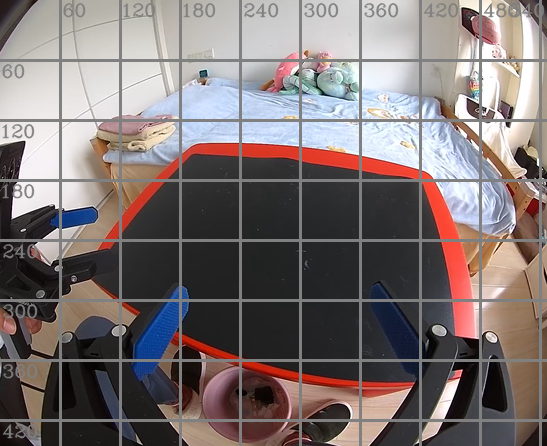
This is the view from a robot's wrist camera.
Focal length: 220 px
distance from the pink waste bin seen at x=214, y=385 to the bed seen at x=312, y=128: 36.9 inches
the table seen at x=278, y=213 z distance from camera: 16.0 inches
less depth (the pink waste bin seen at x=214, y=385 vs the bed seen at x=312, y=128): The pink waste bin
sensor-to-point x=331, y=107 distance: 40.4 inches
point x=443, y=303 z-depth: 9.7 inches
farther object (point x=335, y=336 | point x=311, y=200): Point x=311, y=200
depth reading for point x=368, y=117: 36.7 inches
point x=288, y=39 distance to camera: 46.3 inches
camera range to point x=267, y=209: 16.3 inches
